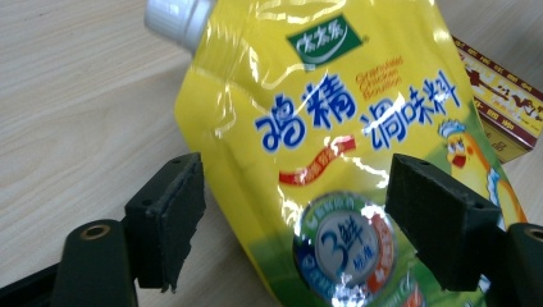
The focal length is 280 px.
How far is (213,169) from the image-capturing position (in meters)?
0.113

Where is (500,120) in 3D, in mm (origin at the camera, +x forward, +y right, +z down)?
(176, 146, -21)

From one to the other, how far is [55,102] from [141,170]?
0.067m

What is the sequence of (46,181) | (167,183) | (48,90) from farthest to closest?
1. (48,90)
2. (46,181)
3. (167,183)

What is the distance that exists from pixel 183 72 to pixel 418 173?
15.5 cm

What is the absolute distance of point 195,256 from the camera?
0.135m

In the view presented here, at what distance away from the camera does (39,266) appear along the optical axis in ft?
0.400

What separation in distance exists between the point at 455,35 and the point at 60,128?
31.8 centimetres

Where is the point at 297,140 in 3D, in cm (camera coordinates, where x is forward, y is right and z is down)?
(11.6, 1.1, -0.6)

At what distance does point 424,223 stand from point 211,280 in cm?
9.8

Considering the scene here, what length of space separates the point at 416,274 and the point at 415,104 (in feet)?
0.241

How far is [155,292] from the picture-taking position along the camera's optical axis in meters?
0.123

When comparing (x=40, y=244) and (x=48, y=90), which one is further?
(x=48, y=90)

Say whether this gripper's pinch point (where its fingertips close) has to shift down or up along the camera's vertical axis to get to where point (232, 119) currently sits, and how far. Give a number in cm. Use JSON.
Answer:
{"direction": "up", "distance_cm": 2.2}

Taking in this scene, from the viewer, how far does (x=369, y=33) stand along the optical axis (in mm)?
129

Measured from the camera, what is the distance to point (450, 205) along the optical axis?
70mm

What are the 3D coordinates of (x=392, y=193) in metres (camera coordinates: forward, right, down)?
(0.093, 0.041, 0.014)

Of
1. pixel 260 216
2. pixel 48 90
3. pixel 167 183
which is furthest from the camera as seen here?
pixel 48 90

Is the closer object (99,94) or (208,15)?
(208,15)

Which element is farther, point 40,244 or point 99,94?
point 99,94

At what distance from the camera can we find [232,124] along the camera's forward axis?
0.117m

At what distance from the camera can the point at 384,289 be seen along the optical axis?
0.110 metres

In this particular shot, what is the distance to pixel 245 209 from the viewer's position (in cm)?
11.9

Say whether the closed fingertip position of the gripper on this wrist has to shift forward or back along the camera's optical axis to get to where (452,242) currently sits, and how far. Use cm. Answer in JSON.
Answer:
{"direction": "back", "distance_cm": 4.5}

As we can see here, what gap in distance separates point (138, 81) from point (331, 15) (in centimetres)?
12.2

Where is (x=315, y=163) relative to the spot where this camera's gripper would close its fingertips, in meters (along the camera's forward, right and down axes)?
(0.002, 0.009, -0.003)

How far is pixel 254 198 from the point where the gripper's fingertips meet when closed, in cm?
2.1
